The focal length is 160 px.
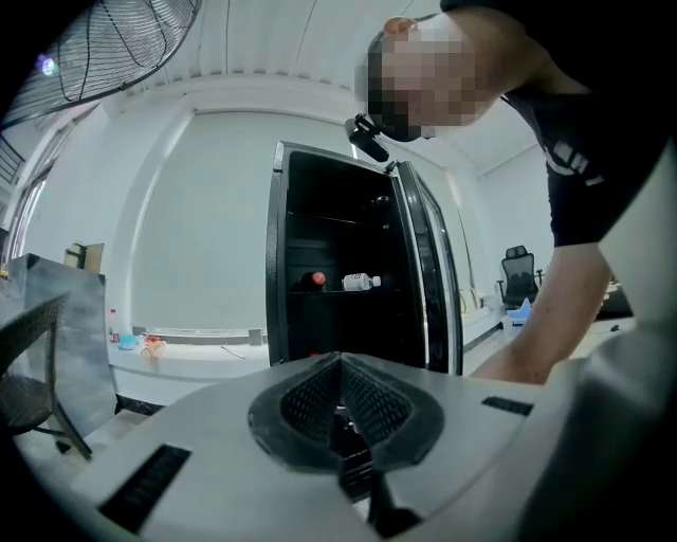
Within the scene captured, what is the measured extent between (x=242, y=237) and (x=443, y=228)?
114.8 centimetres

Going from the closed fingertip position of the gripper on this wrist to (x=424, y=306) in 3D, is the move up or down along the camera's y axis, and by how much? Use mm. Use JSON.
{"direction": "down", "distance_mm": 35}

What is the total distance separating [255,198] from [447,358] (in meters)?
1.331

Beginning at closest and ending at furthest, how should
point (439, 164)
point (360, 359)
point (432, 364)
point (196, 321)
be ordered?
point (360, 359) < point (432, 364) < point (196, 321) < point (439, 164)

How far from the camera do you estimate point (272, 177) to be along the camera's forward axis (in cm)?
30.6

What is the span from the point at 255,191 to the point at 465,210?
266.1 centimetres

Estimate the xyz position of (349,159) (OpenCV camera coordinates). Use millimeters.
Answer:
(33, -327, 403)

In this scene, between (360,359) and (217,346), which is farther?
(217,346)

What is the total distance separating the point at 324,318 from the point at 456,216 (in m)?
2.408

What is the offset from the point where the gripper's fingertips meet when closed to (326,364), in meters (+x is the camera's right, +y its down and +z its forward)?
(-0.016, 0.006, -0.016)

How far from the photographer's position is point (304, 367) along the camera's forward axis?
0.088 metres

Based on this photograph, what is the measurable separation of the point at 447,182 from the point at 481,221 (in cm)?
81.2

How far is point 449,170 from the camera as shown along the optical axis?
2.085m

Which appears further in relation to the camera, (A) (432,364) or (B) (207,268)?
(B) (207,268)

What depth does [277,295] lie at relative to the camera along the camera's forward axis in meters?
0.266

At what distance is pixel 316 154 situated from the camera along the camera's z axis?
36.2 cm

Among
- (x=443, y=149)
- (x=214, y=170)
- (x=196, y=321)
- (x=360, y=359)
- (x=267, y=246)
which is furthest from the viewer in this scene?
(x=443, y=149)

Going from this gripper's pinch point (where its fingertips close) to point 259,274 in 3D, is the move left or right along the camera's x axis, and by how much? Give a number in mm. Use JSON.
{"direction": "left", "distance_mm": 503}

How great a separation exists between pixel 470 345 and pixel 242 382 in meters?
1.971

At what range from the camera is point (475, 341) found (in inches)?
51.96

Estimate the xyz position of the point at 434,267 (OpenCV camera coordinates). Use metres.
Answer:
(0.237, -0.013, 0.359)

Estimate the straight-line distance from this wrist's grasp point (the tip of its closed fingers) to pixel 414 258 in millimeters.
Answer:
369

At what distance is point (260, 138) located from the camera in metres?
1.098

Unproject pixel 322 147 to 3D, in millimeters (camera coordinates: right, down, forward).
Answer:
(-152, -1193, 1289)

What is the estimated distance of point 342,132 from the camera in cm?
143.1

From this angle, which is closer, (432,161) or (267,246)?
(267,246)

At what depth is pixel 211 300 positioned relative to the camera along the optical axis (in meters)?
0.814
